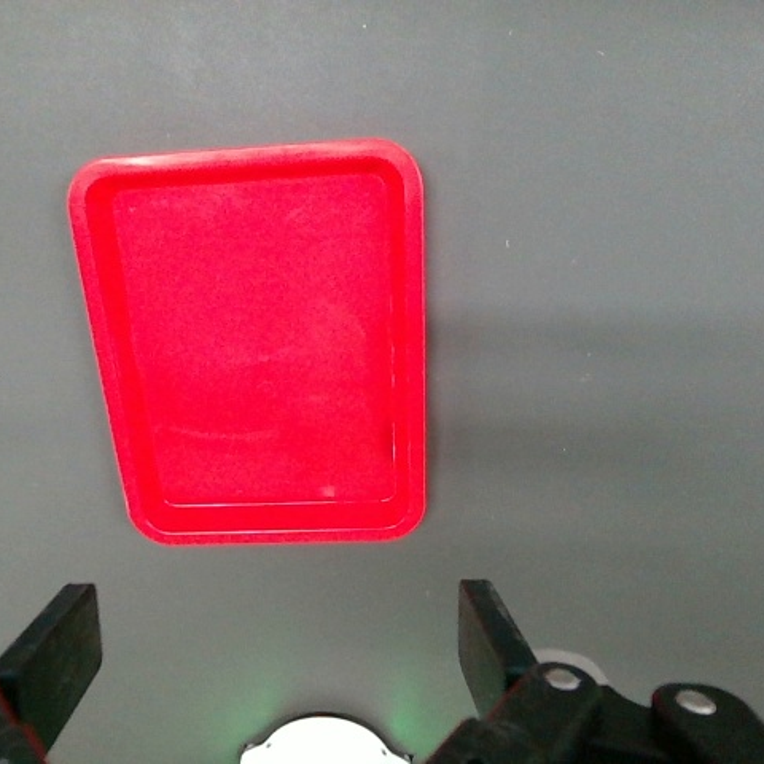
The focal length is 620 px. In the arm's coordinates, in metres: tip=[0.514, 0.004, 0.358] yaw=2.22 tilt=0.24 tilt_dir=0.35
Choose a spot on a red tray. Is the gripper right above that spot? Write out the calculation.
Red tray: pixel (93, 319)
Where the gripper would land: (338, 324)
Offset right in the image ≈ -0.196 m
Offset up in the image ≈ 0.012 m
Image right, in the arm's axes = (cos(yaw), sin(yaw)) = (cos(2.22), sin(2.22)) = (-0.605, 0.797)
Image up, in the arm's axes = (-sin(yaw), cos(yaw)) = (-0.797, -0.605)
Move = offset right · image right + offset up · image up = -0.196 · (-0.605, 0.797) + 0.012 · (-0.797, -0.605) = (0.109, -0.163) m
New position = tip + move = (0.514, 0.004) + (0.109, -0.163) = (0.623, -0.159) m
Distance to move = √(0.109² + (-0.163)²) = 0.196 m
Lined up (within 0.02 m)? 0.196 ≥ 0.02, so no
